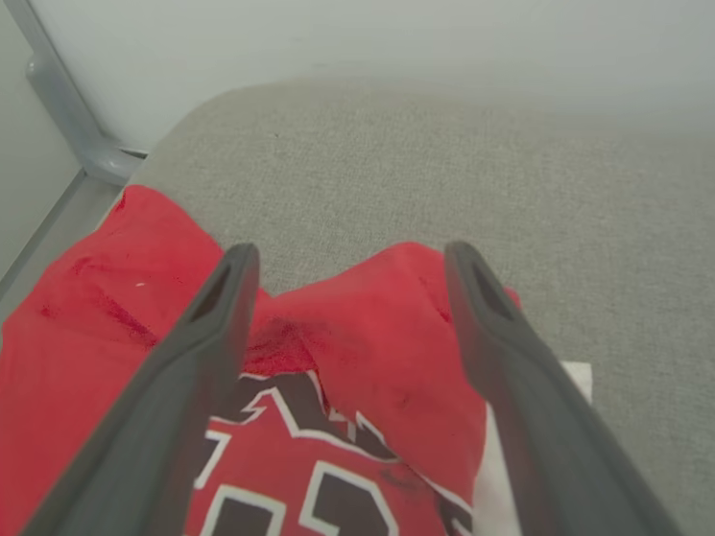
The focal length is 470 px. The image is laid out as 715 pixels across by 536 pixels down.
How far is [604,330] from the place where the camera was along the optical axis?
22.3cm

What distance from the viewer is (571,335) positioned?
0.222 meters

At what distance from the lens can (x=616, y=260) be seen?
0.246m

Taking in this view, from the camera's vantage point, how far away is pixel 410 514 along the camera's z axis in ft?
0.454

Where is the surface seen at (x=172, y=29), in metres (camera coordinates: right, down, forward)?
(-0.217, -0.279, 0.527)

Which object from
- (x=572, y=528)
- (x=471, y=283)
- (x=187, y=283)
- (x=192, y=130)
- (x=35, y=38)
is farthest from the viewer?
(x=35, y=38)

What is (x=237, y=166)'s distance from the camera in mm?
308

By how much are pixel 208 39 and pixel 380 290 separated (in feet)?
1.589

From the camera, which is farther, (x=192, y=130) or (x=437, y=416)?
(x=192, y=130)

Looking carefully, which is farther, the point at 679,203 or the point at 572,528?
the point at 679,203

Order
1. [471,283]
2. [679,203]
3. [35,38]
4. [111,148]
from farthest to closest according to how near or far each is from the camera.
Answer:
[111,148] → [35,38] → [679,203] → [471,283]

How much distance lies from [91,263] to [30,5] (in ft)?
1.616

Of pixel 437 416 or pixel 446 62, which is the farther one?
pixel 446 62

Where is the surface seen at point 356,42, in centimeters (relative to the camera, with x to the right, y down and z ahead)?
(-0.2, -23.4, 46.8)

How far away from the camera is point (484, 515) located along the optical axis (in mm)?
181

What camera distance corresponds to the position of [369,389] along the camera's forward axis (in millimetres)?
153

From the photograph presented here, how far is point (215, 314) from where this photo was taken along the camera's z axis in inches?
3.31

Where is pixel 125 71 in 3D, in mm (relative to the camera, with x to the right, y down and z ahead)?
(-311, -262, 608)

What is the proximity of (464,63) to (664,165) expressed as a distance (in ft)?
0.756

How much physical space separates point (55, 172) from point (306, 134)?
0.477 metres

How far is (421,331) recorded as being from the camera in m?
0.156

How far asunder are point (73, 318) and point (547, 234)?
9.83 inches

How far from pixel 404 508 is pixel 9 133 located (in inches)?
24.64
